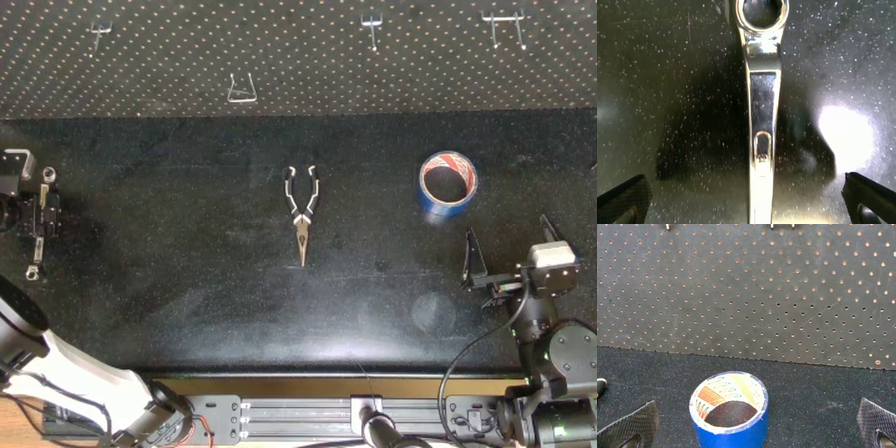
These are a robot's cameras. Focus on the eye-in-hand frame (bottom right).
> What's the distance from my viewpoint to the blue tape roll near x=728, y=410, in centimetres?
29.0
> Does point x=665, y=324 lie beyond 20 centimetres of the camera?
Yes
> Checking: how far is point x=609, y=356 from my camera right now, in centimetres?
41.3
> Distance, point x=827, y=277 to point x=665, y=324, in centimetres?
28.3
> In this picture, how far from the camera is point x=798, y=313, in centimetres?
33.0
